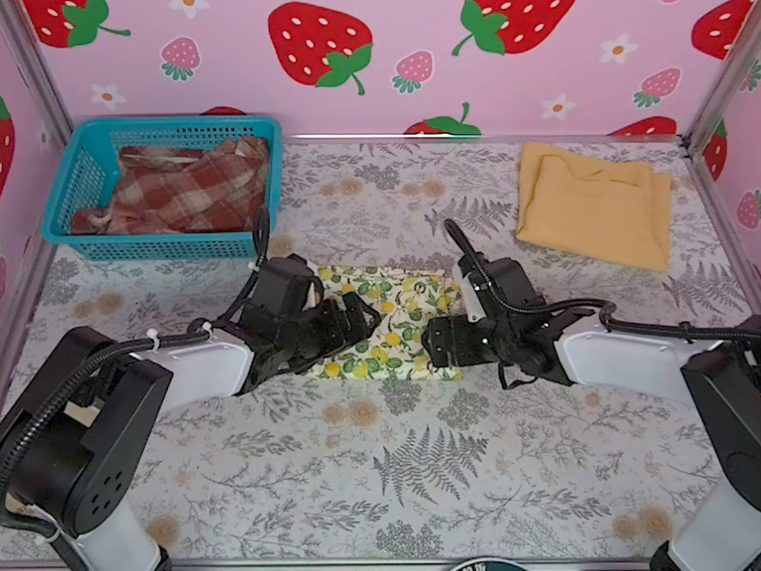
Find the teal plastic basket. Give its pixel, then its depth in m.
(91, 162), 1.134 m
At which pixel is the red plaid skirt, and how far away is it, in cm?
(214, 189), 110.7 cm
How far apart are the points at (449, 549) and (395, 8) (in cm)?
79.3
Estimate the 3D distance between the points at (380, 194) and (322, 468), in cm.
48.2
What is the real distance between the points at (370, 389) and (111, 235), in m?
0.45
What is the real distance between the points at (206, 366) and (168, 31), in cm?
67.3
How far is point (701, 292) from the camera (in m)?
1.04
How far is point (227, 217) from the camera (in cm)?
108.5
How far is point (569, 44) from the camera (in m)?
1.12
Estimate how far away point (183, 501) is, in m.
0.84
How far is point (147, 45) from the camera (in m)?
1.12
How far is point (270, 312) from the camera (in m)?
0.75
